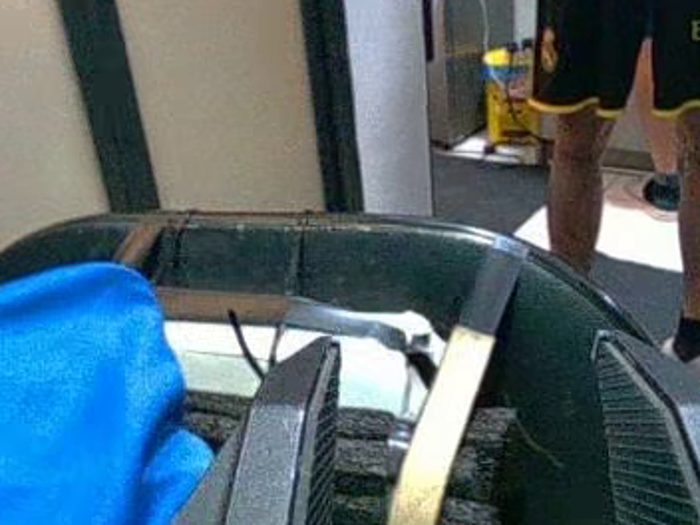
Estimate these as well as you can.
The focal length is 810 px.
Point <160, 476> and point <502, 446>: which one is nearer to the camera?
Point <160, 476>.
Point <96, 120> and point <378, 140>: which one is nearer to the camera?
Point <96, 120>.
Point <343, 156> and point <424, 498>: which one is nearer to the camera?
Point <424, 498>.
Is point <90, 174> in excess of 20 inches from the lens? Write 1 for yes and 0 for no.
1
